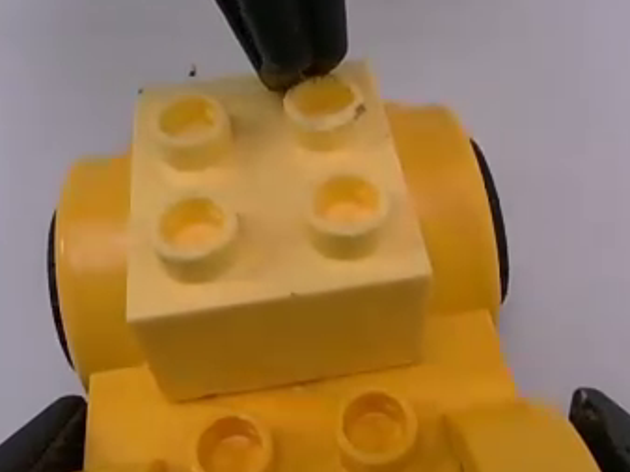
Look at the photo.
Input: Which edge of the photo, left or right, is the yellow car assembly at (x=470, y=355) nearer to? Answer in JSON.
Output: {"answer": "right"}
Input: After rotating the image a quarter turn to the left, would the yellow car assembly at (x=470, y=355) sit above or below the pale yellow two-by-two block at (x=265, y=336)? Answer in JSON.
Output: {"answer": "above"}
